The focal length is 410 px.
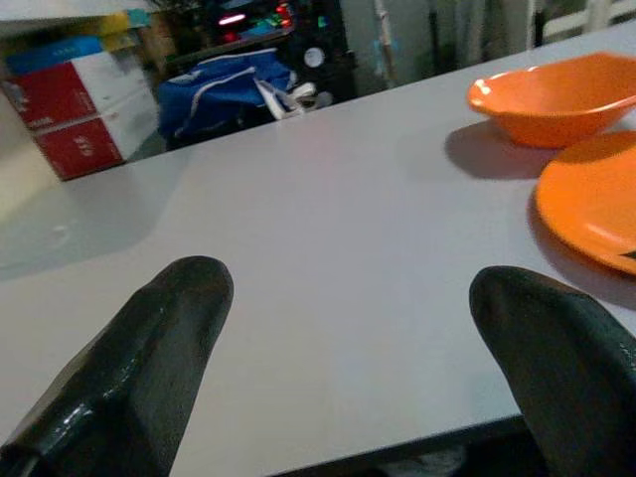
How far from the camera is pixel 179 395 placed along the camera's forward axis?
74 millimetres

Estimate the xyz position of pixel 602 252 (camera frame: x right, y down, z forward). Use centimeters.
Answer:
(17.8, 0.9, 25.6)

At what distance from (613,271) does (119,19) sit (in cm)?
98.3

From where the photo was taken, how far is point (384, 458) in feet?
0.666

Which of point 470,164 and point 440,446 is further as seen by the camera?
point 470,164

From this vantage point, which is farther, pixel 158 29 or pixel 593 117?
pixel 158 29

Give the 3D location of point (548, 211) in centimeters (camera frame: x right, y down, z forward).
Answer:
(17.3, -2.1, 30.9)

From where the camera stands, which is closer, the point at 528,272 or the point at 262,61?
the point at 528,272

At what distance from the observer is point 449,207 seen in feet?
1.216

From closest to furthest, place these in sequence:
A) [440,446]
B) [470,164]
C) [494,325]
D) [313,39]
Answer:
[494,325] → [440,446] → [470,164] → [313,39]

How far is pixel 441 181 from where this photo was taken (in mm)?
417

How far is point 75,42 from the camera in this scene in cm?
78.6

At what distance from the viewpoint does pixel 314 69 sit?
1021 millimetres

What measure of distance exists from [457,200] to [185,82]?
66.7cm

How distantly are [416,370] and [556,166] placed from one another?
248 mm

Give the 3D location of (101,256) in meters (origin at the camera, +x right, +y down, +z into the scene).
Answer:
(-0.252, 0.020, 0.462)

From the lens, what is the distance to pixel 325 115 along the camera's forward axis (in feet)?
2.463

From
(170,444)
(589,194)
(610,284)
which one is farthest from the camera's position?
(589,194)

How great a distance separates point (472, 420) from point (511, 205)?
20.8 centimetres

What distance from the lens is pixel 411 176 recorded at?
0.443 m

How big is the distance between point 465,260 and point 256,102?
64.1cm

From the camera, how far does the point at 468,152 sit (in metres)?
0.458

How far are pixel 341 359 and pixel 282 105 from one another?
0.677 m
